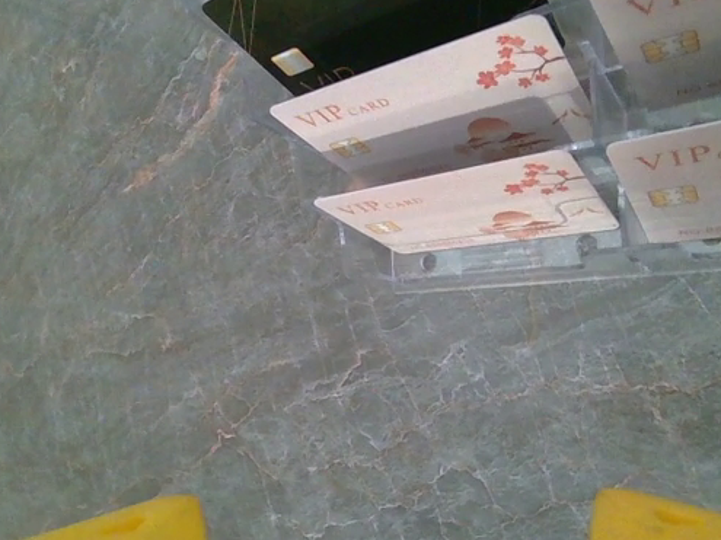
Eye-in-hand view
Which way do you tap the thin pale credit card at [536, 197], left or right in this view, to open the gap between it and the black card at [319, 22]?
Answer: Right
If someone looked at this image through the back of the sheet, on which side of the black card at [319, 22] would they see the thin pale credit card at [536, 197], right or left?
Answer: Left
